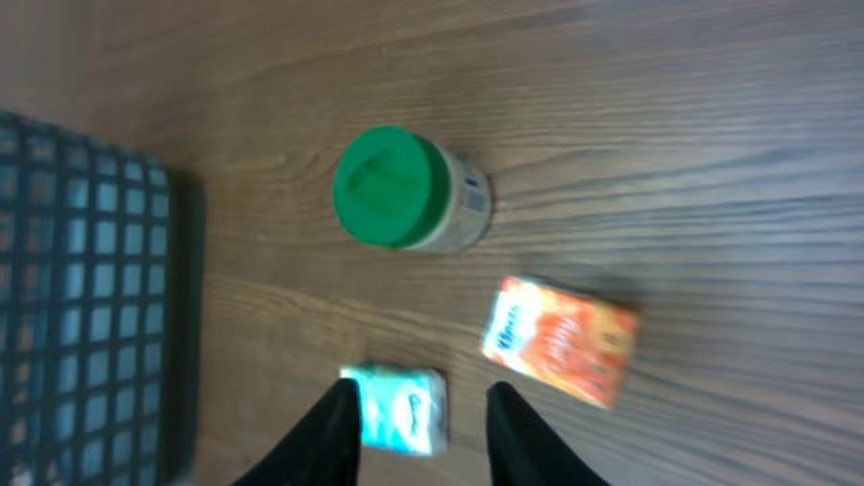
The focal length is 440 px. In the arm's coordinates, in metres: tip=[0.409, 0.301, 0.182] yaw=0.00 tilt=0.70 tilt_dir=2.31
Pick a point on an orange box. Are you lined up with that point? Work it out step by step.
Orange box: pixel (559, 338)
Where the gripper would land if lowered vertically: (578, 326)
Error right in the picture ≈ -0.010 m
Error up in the picture ≈ -0.006 m
Picture right, in the arm's axes = (cos(yaw), sin(yaw)) = (cos(0.00), sin(0.00)) = (1.000, 0.000)
Picture up, in the arm's axes = (-sin(yaw), cos(yaw)) = (0.000, 1.000)
Move = error right × picture right + error up × picture up = -0.010 × (1.000, 0.000) + (-0.006) × (0.000, 1.000) = (-0.010, -0.006) m
New position = tip + move = (0.409, 0.301) + (-0.010, -0.006) = (0.399, 0.295) m
Length of the move = √((-0.010)² + (-0.006)²) = 0.012 m
Lined up (within 0.02 m)? 0.012 < 0.02, so yes
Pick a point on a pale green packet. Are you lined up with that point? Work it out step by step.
Pale green packet: pixel (402, 393)
Where the gripper would land if lowered vertically: (578, 326)
Error right in the picture ≈ -0.112 m
Error up in the picture ≈ -0.050 m
Picture right, in the arm's axes = (cos(yaw), sin(yaw)) = (cos(0.00), sin(0.00)) = (1.000, 0.000)
Picture up, in the arm's axes = (-sin(yaw), cos(yaw)) = (0.000, 1.000)
Move = error right × picture right + error up × picture up = -0.112 × (1.000, 0.000) + (-0.050) × (0.000, 1.000) = (-0.112, -0.050) m
New position = tip + move = (0.409, 0.301) + (-0.112, -0.050) = (0.297, 0.251) m
Length of the move = √((-0.112)² + (-0.050)²) = 0.123 m
Lined up (within 0.02 m)? 0.123 ≥ 0.02, so no
